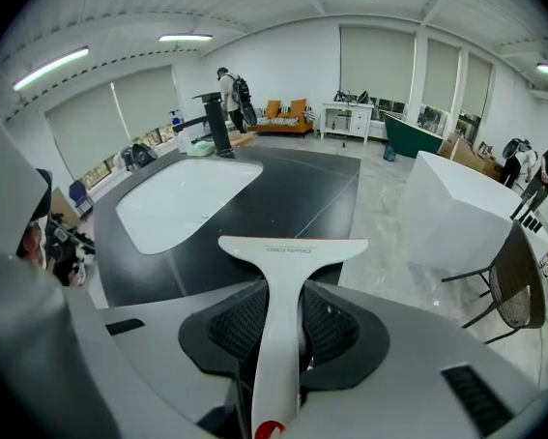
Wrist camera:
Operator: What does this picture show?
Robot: A gripper holds a white squeegee in front of a black countertop with a white sink, in a bright room with people and furniture in the background.
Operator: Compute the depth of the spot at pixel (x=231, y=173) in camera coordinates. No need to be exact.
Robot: 0.31 meters.
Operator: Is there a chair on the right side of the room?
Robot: Yes, there is a chair on the right side.
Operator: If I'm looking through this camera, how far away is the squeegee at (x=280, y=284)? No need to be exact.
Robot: 0.11 meters.
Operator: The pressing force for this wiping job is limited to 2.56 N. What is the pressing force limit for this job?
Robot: 2.56 N
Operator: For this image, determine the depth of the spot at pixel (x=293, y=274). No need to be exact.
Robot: 0.11 meters.
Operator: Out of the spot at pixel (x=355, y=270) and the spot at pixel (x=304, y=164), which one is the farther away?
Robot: The spot at pixel (x=355, y=270).
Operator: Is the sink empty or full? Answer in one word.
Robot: Empty
